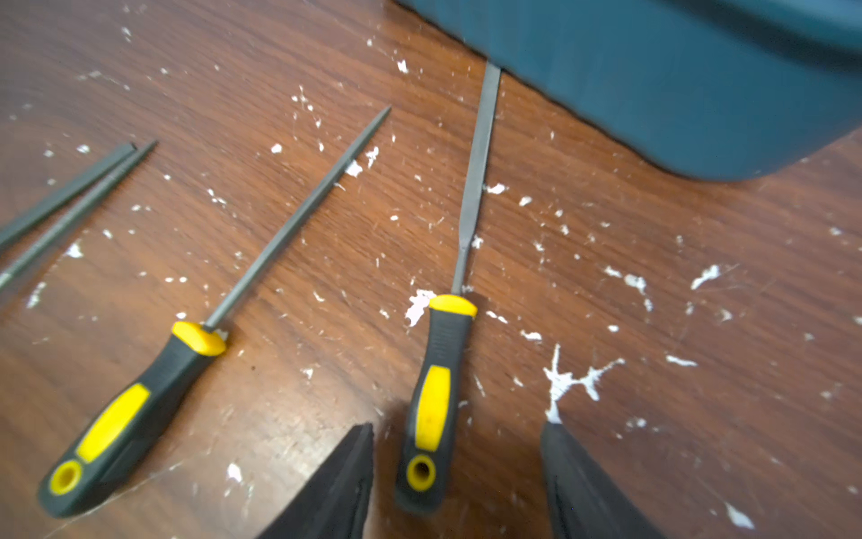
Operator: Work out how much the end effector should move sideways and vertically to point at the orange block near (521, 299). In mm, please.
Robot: I don't see the orange block anywhere in the frame.
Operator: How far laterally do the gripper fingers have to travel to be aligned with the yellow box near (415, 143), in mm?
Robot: I don't see a yellow box.
